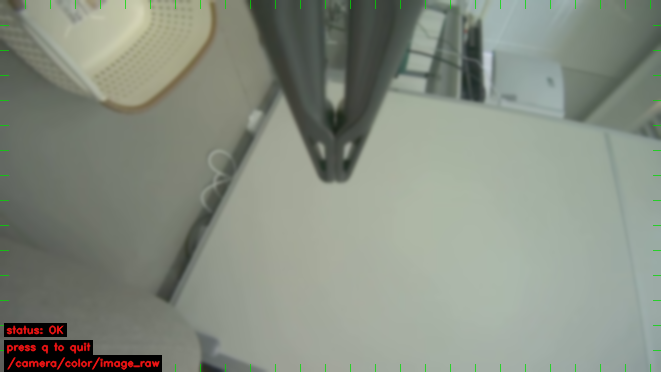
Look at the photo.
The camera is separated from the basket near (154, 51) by 461 millimetres.
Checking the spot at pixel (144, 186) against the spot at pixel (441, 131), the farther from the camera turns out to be the spot at pixel (441, 131).
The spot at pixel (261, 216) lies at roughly 759 millimetres from the camera.
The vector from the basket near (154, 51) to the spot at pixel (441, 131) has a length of 824 millimetres.
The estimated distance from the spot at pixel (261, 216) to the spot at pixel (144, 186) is 301 millimetres.
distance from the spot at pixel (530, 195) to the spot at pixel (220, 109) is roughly 981 millimetres
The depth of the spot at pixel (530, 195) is 738 millimetres.
